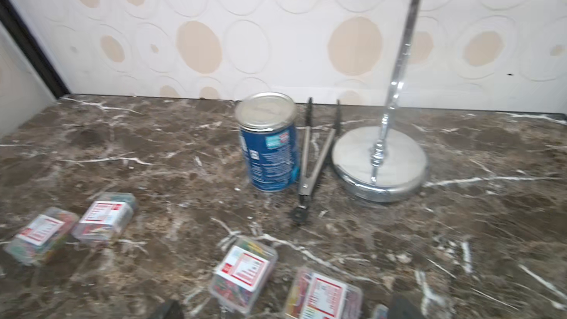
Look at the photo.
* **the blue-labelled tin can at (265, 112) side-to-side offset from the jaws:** Left: 2.6 cm
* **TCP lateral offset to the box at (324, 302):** Right: 3.9 cm
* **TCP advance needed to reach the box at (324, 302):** 11.0 cm
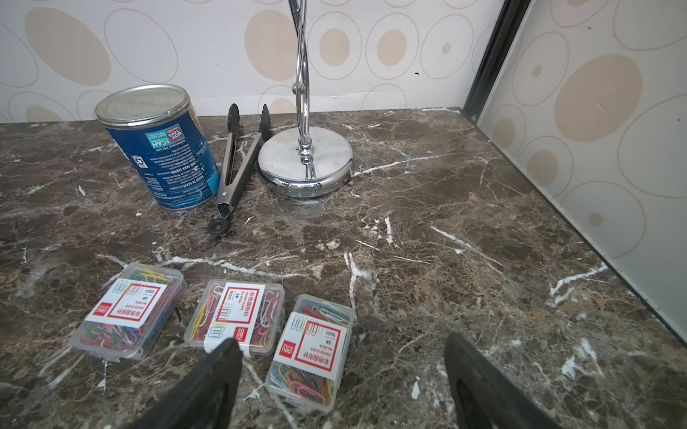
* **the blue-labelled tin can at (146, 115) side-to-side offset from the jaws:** Left: 19.3 cm
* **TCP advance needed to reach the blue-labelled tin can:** 18.5 cm
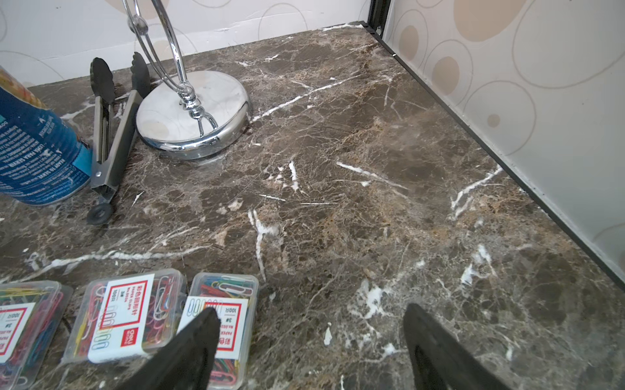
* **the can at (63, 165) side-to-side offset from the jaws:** Left: 25.9 cm
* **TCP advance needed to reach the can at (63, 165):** 14.9 cm
